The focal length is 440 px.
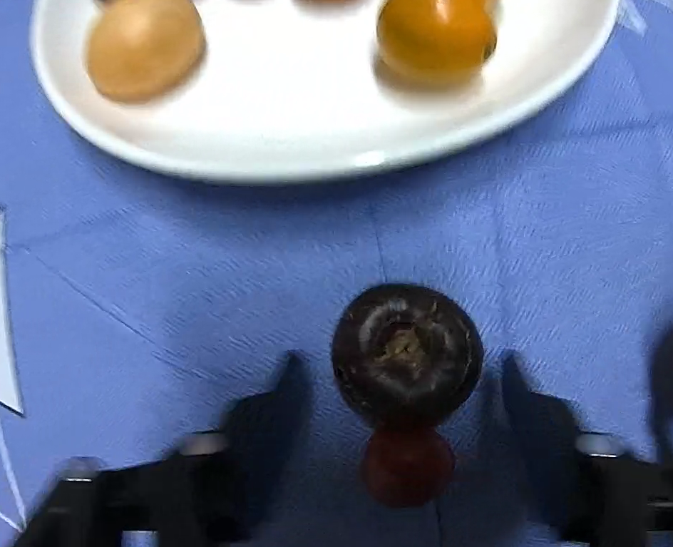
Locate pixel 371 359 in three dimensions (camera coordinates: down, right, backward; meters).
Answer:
(0.023, 0.009, -0.118)

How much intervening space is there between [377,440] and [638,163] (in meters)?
0.143

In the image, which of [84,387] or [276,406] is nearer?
[276,406]

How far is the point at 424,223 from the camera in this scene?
0.143 meters

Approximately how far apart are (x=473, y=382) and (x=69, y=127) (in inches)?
7.35

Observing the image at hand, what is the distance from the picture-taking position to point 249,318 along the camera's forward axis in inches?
5.60

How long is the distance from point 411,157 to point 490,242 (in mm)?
49

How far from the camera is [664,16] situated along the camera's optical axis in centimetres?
15.0

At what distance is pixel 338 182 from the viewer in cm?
14.7

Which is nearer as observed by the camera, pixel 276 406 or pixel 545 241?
pixel 276 406

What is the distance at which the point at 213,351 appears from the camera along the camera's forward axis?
0.142 meters

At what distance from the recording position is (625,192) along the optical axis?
5.48 inches

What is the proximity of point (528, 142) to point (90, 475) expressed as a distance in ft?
0.547

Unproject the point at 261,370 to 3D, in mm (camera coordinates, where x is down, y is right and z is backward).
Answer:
(31, -25, -140)

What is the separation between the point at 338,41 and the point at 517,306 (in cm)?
11.7

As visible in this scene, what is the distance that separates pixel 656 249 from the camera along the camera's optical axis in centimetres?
13.5

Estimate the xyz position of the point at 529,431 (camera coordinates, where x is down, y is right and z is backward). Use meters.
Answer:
(0.037, 0.043, -0.090)

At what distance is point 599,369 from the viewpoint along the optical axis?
131mm

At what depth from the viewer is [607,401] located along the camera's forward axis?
0.425 ft

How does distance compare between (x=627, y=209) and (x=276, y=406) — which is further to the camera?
(x=627, y=209)

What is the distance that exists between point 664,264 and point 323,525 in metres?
0.158
